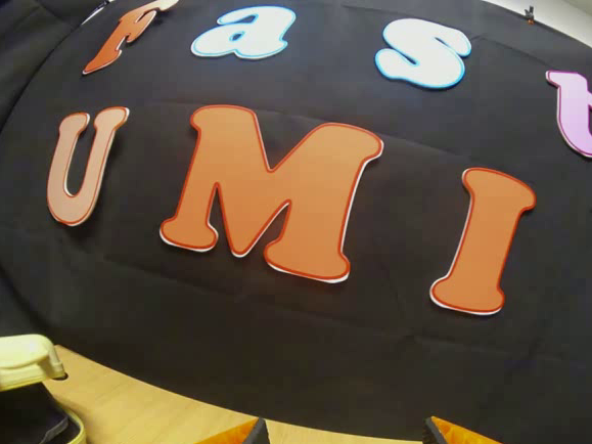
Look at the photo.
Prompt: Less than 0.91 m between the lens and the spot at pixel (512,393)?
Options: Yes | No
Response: Yes

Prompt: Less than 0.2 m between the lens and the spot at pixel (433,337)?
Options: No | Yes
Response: No

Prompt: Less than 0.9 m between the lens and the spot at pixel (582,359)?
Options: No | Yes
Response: Yes

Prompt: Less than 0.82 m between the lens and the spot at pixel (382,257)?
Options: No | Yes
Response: Yes

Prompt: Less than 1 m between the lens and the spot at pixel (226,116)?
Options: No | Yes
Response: Yes

